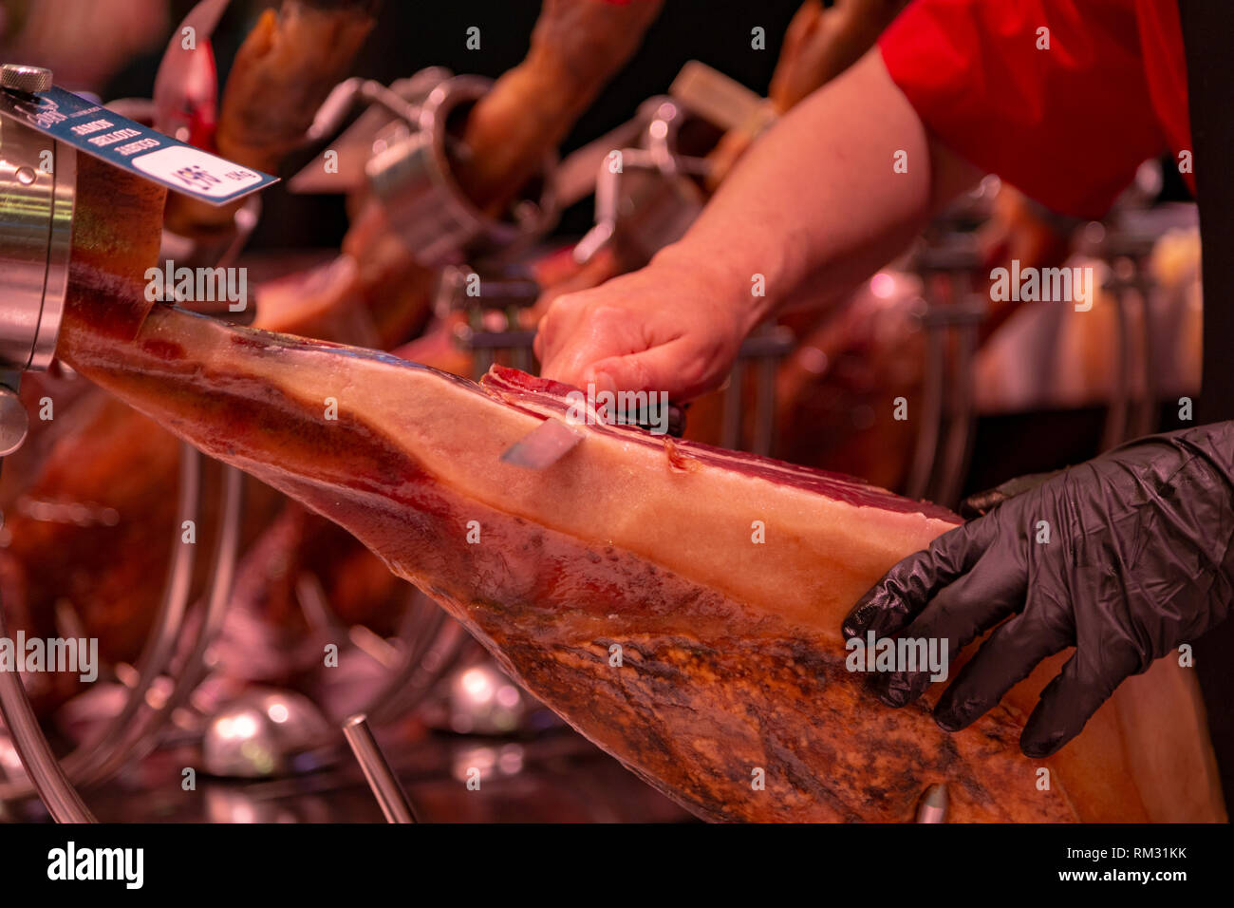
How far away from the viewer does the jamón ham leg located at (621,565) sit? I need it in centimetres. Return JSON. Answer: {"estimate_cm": 96.9}
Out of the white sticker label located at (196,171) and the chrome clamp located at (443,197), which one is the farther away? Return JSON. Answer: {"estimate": "chrome clamp"}
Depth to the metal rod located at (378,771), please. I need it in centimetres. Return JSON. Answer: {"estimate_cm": 98.9}
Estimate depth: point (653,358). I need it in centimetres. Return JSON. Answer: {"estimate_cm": 107.7}
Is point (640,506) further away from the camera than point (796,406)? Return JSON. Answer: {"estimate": false}
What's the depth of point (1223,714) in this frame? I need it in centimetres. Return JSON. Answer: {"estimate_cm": 104.9}
